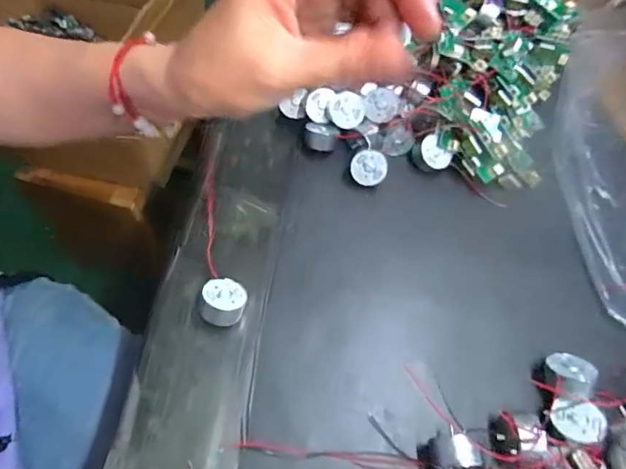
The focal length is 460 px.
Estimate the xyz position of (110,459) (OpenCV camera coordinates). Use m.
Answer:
(-0.096, 0.106, 0.224)

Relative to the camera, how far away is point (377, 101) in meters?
0.312

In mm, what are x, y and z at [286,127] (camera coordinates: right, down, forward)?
(-19, -77, 327)

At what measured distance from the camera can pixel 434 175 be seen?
320 mm

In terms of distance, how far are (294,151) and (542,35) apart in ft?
0.694

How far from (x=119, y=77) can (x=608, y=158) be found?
1.062 ft

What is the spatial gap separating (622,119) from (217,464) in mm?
358

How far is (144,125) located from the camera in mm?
254

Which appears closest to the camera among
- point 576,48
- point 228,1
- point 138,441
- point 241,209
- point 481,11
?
point 228,1

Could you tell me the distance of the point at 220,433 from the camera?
0.234 meters

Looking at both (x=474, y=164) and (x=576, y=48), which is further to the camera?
(x=576, y=48)

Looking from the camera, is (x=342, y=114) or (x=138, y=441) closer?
(x=138, y=441)

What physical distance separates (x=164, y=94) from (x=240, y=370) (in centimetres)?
14.9

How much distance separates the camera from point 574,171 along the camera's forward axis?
32.5 cm

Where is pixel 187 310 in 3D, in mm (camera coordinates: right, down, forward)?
(-71, 42, 262)

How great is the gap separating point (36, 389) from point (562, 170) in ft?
1.341

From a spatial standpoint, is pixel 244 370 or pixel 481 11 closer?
pixel 244 370

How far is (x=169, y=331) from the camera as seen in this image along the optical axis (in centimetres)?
25.6

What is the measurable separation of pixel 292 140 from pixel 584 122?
218 mm

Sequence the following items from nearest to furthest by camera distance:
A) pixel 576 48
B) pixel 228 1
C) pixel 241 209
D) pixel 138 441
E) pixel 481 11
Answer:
pixel 228 1, pixel 138 441, pixel 241 209, pixel 481 11, pixel 576 48

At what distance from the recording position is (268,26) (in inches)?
7.30

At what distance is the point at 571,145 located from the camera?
0.336 meters

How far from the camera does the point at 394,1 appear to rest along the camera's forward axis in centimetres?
17.7
